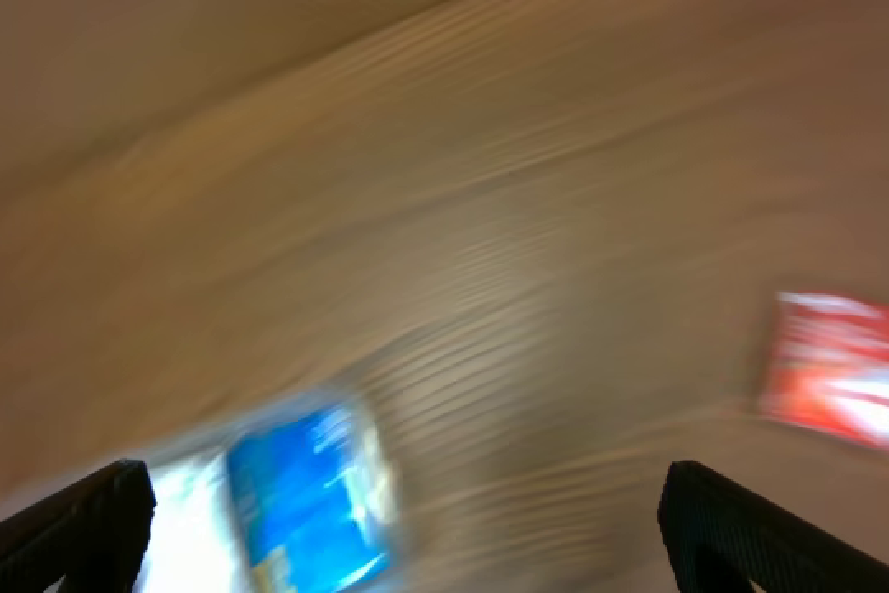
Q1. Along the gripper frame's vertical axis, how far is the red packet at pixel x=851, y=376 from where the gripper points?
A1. Down by 4.2 inches

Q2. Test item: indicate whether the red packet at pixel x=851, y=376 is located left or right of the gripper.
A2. Right

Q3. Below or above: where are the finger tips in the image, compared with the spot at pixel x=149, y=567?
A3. Above

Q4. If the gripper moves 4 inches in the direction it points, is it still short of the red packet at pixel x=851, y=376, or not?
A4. Yes

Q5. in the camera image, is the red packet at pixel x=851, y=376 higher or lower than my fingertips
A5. Higher

